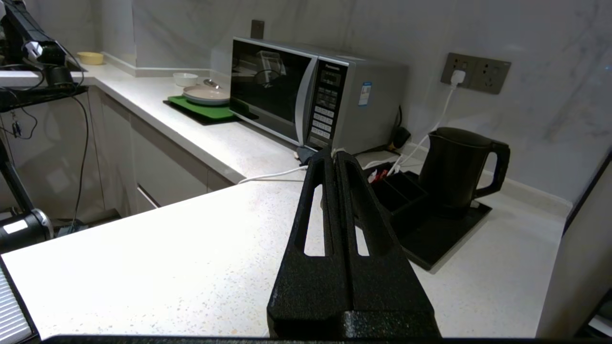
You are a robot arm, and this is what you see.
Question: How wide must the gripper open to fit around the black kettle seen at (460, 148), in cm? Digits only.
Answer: 18.2

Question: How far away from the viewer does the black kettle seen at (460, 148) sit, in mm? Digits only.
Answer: 676

